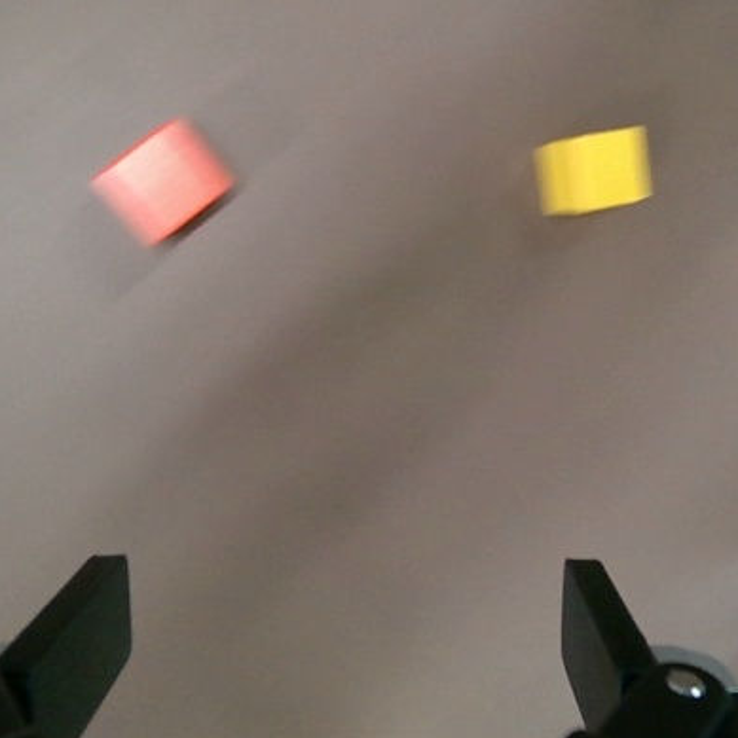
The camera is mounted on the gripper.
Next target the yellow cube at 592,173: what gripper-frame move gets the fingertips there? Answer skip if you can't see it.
You'd move 145 mm right, 115 mm up and 355 mm forward.
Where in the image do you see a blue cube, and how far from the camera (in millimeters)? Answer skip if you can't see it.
skip
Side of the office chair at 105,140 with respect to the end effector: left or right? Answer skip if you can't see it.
skip
